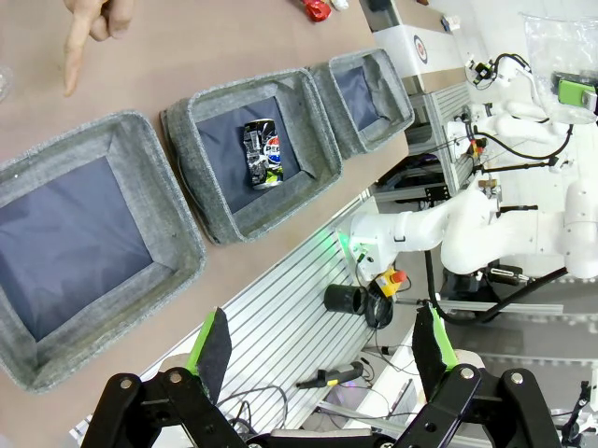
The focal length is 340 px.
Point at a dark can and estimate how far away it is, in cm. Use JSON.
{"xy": [260, 137], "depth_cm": 53.6}
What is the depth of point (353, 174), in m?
0.796
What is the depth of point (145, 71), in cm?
42.7
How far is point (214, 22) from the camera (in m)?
0.512
